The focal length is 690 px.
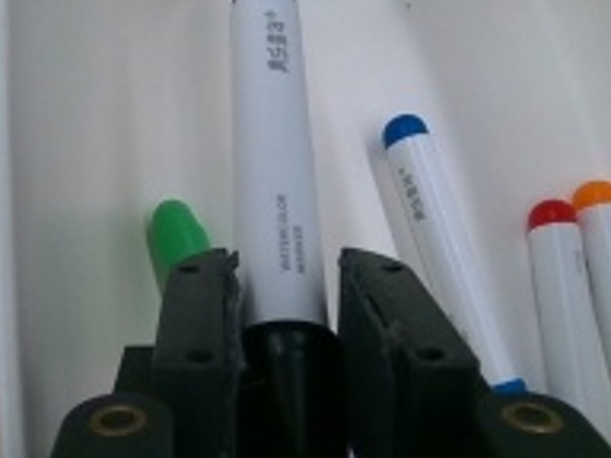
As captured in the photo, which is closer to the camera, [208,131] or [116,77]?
[116,77]

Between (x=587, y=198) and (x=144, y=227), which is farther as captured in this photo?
(x=587, y=198)

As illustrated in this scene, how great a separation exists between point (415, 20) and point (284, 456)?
0.672 feet

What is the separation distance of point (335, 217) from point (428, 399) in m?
0.16

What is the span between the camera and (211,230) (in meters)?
0.22

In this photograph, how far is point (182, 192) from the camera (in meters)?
0.22

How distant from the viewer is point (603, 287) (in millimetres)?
219

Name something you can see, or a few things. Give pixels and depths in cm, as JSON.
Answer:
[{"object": "green cap", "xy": [173, 233], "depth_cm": 20.4}, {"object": "black-capped white marker", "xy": [278, 179], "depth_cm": 11.9}, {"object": "red-capped", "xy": [561, 300], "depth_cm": 21.8}]

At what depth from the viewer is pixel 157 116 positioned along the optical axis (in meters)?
0.23

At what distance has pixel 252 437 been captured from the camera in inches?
3.43

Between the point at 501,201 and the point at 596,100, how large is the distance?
5.0 cm

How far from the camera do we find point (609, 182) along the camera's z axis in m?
0.23

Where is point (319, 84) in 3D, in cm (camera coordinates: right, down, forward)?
(0.4, -5.0, 24.4)

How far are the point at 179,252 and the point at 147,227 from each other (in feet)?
0.05

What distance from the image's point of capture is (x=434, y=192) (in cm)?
22.2

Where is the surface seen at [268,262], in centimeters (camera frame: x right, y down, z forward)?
(-0.6, 0.5, 10.4)

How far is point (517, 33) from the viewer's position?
0.26m

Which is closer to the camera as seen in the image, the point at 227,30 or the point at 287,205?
the point at 287,205
